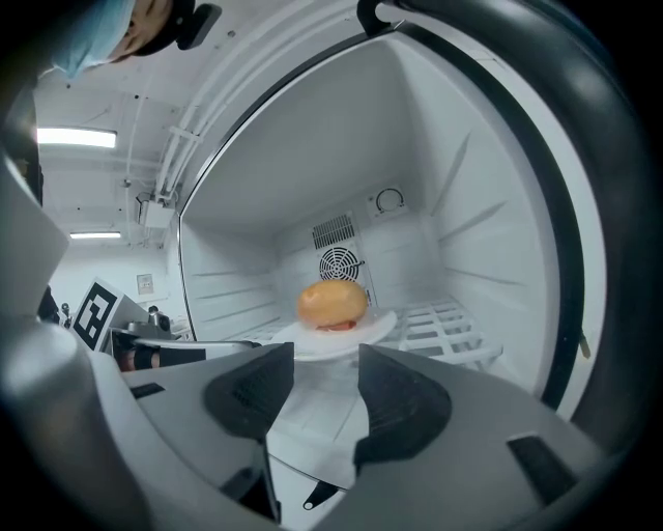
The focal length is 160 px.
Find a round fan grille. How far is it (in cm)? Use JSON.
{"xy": [339, 262], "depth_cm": 29.3}
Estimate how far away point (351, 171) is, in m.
0.213
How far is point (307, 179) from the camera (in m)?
0.217
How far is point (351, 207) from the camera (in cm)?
28.0
